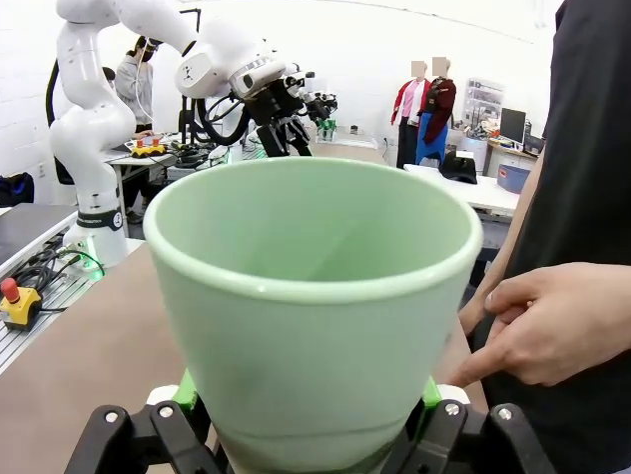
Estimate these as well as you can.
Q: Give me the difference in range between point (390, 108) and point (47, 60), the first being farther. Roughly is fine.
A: 2.1 m.
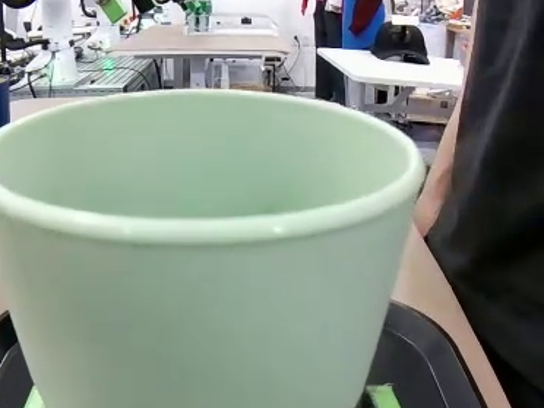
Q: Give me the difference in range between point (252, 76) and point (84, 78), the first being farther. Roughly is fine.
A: 1.8 m.
